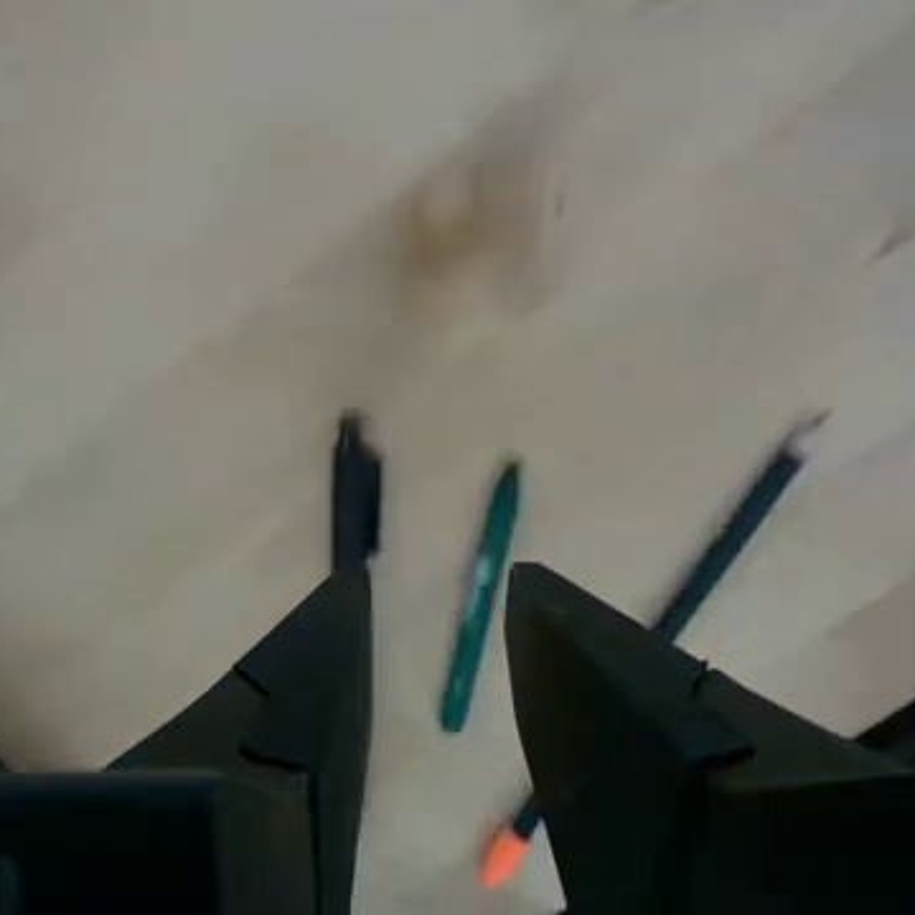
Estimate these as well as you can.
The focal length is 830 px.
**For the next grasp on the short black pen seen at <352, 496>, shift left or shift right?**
Left

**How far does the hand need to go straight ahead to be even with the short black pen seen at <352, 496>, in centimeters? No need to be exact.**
Approximately 12 centimeters

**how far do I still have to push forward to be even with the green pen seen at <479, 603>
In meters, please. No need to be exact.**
Approximately 0.12 meters

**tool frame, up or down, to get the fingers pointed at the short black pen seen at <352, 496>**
Down

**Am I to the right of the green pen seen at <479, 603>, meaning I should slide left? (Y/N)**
N

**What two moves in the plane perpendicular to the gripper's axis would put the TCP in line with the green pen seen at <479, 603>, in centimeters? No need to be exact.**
Right: 3 centimeters / down: 7 centimeters

